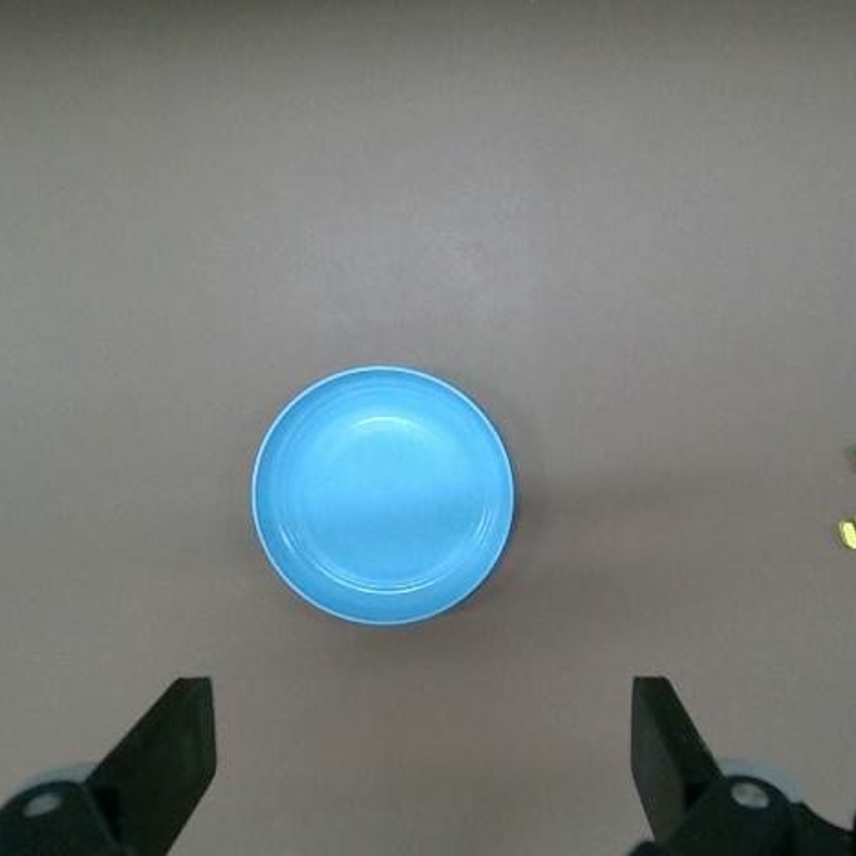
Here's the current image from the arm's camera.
### What lateral correction lines the TCP up with the blue plate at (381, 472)? [inches]
2.3 left

### Approach-axis distance from fingertips to the blue plate, please. [inches]
15.3

